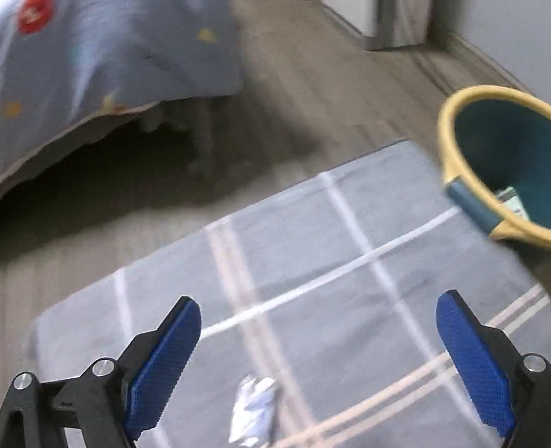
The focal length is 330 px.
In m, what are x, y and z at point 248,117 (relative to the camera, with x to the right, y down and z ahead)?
(-0.070, -0.260, 0.769)

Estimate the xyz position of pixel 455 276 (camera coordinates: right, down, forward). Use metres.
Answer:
(0.165, 0.051, 0.265)

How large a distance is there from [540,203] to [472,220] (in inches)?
10.54

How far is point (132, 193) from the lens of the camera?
0.690 m

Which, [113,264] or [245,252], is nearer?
[245,252]

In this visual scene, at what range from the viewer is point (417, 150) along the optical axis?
347 mm

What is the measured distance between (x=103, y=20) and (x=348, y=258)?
50.8 cm

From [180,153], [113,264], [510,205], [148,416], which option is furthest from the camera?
[180,153]

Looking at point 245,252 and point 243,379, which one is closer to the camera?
point 243,379

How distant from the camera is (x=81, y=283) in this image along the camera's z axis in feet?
1.925

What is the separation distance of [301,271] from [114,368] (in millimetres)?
235

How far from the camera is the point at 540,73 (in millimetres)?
548

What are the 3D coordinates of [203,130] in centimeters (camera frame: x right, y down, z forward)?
(-14.8, -18.6, 62.9)

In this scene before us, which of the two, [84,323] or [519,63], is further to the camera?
[519,63]

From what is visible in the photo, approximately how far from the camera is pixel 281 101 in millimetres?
788

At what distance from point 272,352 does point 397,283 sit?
0.127 metres

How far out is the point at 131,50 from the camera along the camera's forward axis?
0.427 m

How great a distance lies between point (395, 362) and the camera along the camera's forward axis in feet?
0.789

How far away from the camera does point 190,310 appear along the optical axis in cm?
10.7

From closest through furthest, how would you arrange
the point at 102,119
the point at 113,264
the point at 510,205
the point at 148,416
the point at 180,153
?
the point at 148,416, the point at 510,205, the point at 102,119, the point at 113,264, the point at 180,153

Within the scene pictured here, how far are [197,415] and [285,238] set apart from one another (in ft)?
0.616

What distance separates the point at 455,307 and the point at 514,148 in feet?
1.538

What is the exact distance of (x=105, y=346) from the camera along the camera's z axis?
28.1 cm
